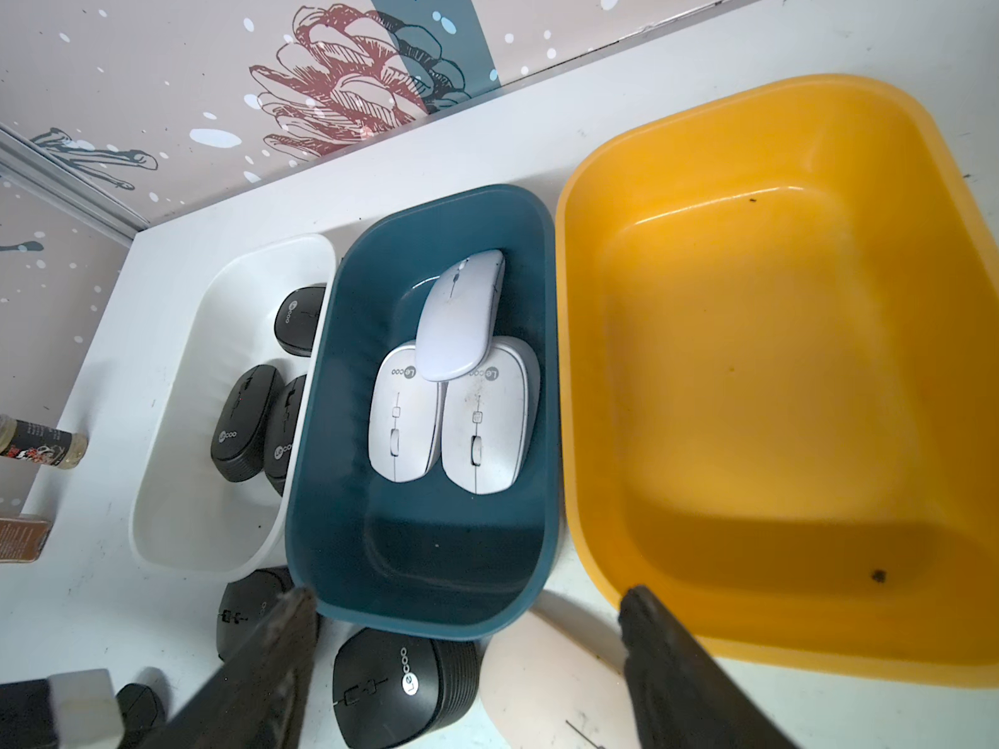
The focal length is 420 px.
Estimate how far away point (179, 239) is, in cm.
59.0
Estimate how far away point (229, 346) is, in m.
0.407
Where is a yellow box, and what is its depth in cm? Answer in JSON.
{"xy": [783, 385], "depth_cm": 22.7}
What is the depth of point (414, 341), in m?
0.320
